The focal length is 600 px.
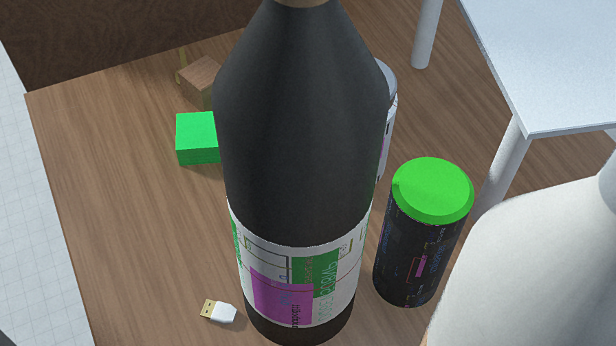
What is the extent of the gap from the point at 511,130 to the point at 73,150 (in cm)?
39.1

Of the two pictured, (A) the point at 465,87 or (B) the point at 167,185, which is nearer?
(B) the point at 167,185

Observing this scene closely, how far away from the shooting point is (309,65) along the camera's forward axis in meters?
0.252

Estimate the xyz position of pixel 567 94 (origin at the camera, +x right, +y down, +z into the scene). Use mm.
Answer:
(181, -55, 422)

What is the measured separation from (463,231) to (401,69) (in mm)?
201

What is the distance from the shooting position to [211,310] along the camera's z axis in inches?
18.45

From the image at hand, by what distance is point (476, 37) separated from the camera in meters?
0.461

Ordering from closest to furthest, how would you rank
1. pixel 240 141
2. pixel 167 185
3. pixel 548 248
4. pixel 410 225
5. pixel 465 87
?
pixel 548 248, pixel 240 141, pixel 410 225, pixel 167 185, pixel 465 87

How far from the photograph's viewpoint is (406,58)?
649 millimetres

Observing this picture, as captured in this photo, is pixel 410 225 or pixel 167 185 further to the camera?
pixel 167 185

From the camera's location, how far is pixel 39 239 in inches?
59.35

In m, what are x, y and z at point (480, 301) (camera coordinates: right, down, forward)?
(0.065, 0.048, 0.226)

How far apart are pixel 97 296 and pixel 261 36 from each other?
1.026 ft

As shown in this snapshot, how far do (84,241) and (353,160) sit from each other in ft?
1.039

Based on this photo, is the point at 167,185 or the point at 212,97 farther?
the point at 167,185

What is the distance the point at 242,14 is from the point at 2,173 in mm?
1120

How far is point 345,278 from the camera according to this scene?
1.277ft

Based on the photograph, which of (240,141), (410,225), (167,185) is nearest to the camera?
(240,141)

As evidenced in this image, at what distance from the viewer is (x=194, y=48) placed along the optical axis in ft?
2.144

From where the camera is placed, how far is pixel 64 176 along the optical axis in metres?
0.550

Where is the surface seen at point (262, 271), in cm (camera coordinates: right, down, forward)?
(-2.8, 6.0, 36.9)

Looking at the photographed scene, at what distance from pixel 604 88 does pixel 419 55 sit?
0.230 meters

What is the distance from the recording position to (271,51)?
25.2 centimetres
